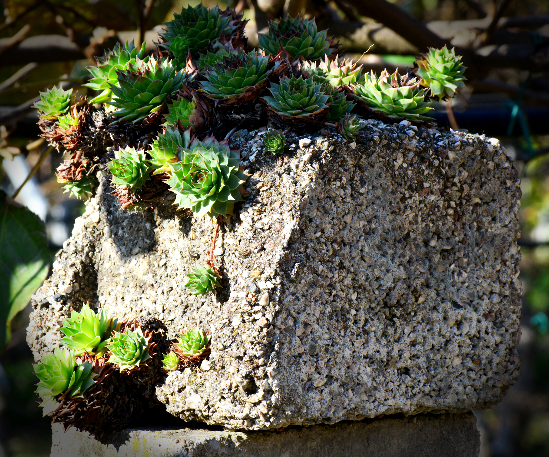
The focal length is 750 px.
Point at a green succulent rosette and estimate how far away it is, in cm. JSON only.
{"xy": [207, 178], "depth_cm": 45.0}
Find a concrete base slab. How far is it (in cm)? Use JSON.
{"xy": [289, 439], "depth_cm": 47.6}
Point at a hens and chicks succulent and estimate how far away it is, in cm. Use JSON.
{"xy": [108, 367], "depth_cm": 48.3}
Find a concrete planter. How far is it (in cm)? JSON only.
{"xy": [324, 282], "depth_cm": 47.0}
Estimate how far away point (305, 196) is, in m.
0.460
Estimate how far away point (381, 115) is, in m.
0.503
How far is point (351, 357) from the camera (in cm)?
47.7
